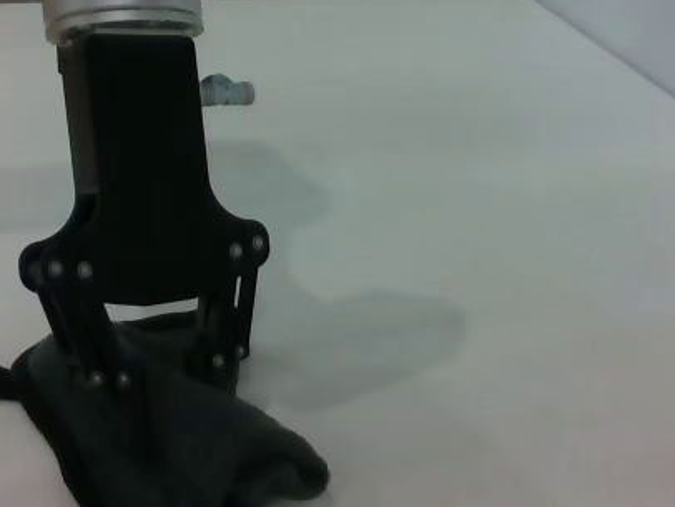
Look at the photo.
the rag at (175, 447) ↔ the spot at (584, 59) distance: 494 mm
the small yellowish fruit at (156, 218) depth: Not in frame
